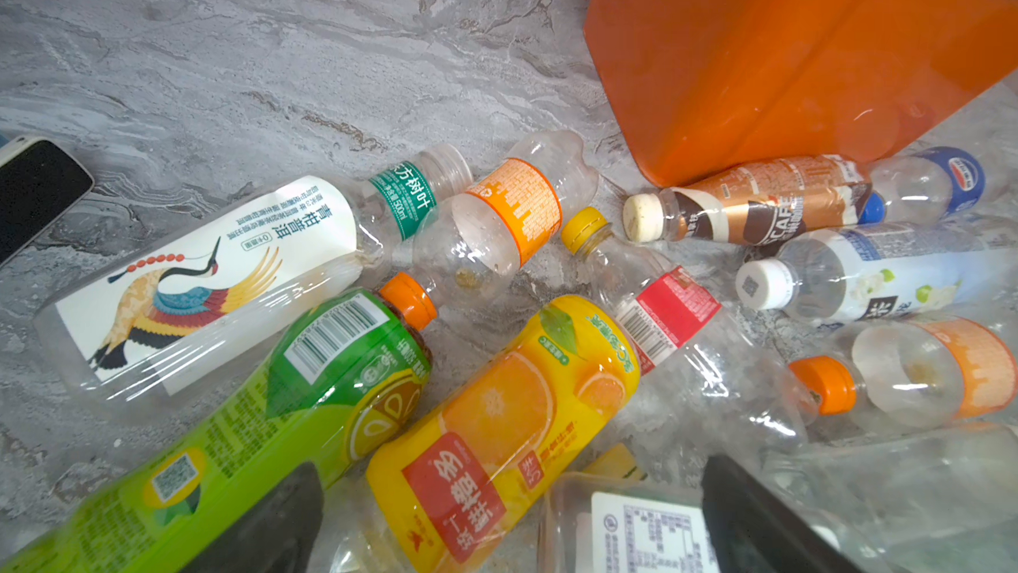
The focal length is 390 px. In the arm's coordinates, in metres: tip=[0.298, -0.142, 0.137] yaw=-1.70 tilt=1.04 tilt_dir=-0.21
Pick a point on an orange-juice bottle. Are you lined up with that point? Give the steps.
Orange-juice bottle: at (417, 523)
Going straight down, the gripper lands at: (485, 499)
Gap right in the image: about -0.024 m
Gap up in the image: about -0.007 m
Image right, in the arm's axes = (cos(yaw), sin(yaw)) = (cos(-1.70), sin(-1.70)) = (-0.129, -0.992)
Image up, in the arm's axes = (-sin(yaw), cos(yaw)) = (0.992, -0.129)
Move = gap right * image right + gap up * image up = -0.024 * (-0.129, -0.992) + (-0.007) * (0.992, -0.129) = (-0.004, 0.025) m
New position = tip + move = (0.298, -0.142) + (-0.004, 0.025) = (0.294, -0.117) m
Length of the move = sqrt((-0.004)^2 + 0.025^2) = 0.025 m
Lined up (within 0.02 m)? 0.025 >= 0.02, so no
